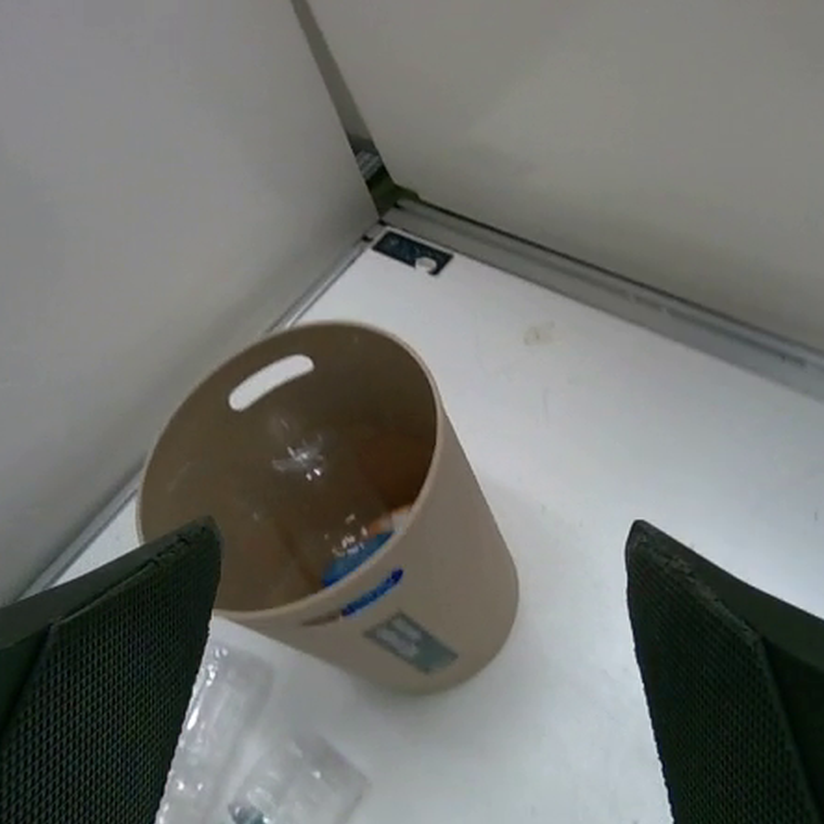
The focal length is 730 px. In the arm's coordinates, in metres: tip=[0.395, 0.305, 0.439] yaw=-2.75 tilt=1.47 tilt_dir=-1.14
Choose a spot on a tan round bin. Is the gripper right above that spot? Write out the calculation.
Tan round bin: pixel (420, 617)
Going straight down, the gripper lands at: (640, 808)
Gap right in the image ≈ -0.101 m
Gap up in the image ≈ 0.088 m
Image right, in the arm's axes = (cos(yaw), sin(yaw)) = (cos(-2.75), sin(-2.75)) = (-0.924, -0.382)
Image up, in the arm's axes = (-sin(yaw), cos(yaw)) = (0.382, -0.924)
Move = gap right · image right + gap up · image up = -0.101 · (-0.924, -0.382) + 0.088 · (0.382, -0.924) = (0.127, -0.043) m
Goal = tip + move = (0.395, 0.305) + (0.127, -0.043) = (0.522, 0.262) m
Distance to move = √(0.127² + (-0.043)²) = 0.134 m
Lined up (within 0.02 m)? 0.134 ≥ 0.02, so no
